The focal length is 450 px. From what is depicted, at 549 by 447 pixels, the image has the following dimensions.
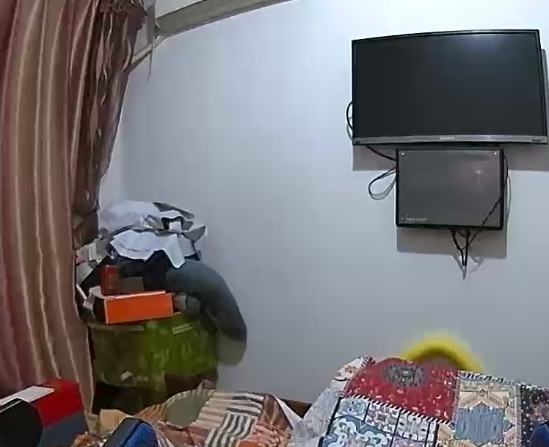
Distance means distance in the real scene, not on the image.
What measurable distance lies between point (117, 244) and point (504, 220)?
1528mm

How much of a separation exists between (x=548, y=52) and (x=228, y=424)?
1.698 m

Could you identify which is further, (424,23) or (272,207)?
(272,207)

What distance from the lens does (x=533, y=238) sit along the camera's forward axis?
4.693 ft

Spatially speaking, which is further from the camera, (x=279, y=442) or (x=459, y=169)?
(x=459, y=169)

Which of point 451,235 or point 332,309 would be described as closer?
point 451,235

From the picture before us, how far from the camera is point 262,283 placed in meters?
1.978

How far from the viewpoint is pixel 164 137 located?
2266 mm

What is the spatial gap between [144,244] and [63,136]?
2.449 feet

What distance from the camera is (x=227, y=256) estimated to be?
81.15 inches

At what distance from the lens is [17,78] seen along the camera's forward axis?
1.799 meters

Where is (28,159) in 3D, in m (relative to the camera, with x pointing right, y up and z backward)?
(-1.129, 0.329, -1.859)

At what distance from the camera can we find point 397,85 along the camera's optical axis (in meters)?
1.631

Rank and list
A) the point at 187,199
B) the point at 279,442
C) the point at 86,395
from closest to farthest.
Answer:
the point at 279,442 → the point at 86,395 → the point at 187,199

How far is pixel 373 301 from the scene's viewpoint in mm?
1736

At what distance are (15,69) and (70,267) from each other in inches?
38.45

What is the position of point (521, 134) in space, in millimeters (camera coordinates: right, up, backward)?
(843, 340, -1402)

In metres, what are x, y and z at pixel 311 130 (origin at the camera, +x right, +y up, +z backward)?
(0.146, 0.389, -1.867)

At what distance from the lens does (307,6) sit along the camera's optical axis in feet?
6.206

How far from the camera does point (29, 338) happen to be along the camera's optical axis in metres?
1.723

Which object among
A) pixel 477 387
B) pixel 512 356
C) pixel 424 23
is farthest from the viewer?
pixel 424 23

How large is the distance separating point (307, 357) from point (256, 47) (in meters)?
1.422

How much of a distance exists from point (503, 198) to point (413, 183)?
0.329 m
